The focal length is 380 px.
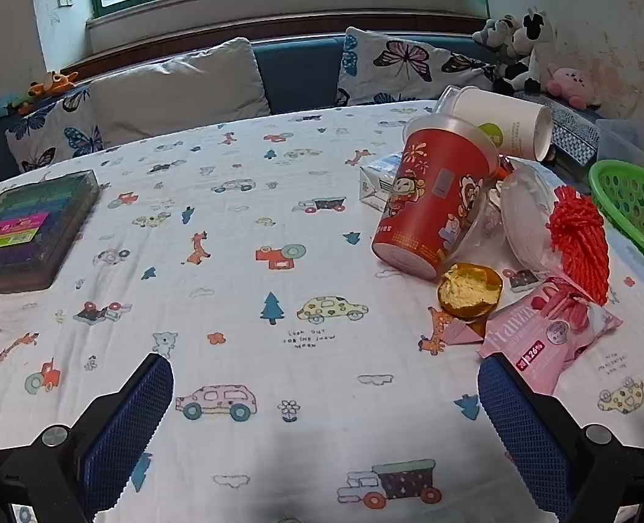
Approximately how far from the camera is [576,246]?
11.01 inches

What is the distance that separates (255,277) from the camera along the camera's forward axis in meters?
0.321

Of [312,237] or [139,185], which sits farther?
[139,185]

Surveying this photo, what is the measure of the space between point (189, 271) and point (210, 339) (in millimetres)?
87

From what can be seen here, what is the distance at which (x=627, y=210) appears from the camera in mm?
464

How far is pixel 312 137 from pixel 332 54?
2.871 feet

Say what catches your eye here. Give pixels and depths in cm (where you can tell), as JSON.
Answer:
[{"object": "pink snack packet", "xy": [550, 331], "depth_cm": 20.9}, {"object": "red cup", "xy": [431, 202], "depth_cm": 26.8}, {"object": "gold wrapper", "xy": [468, 291], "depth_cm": 26.5}, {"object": "white paper cup", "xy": [501, 125], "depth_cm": 29.0}, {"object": "red foam net", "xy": [578, 236]}]

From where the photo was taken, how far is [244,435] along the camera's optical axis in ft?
0.692

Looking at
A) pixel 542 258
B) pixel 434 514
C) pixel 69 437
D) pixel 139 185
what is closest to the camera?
pixel 69 437

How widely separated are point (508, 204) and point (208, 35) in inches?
61.87

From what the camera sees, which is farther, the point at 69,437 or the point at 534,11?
the point at 534,11

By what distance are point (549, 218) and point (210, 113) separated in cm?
110.5

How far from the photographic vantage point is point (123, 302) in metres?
0.307

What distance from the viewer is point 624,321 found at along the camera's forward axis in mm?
245

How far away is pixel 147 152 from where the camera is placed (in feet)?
1.872

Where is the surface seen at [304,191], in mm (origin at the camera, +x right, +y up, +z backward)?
(-20, 79, -425)

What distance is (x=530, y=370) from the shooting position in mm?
200

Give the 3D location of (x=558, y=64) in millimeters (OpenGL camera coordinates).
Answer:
(901, 740, -1087)
